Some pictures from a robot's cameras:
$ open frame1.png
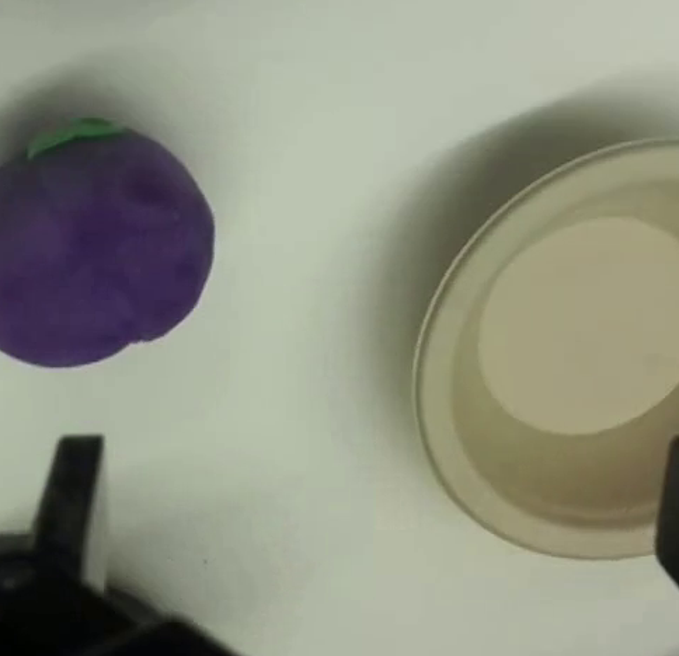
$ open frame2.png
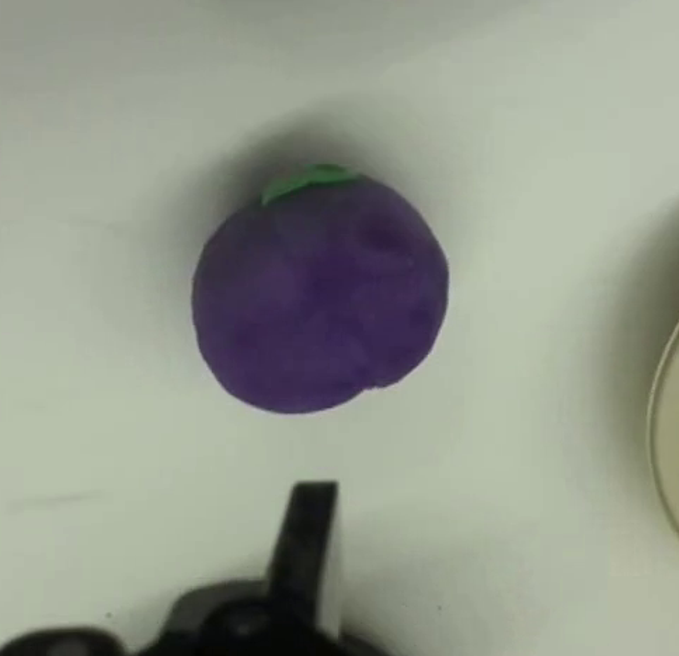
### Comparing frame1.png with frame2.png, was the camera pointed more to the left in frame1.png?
no

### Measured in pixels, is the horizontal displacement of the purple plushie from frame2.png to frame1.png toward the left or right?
left

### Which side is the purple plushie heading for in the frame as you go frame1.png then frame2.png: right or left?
right

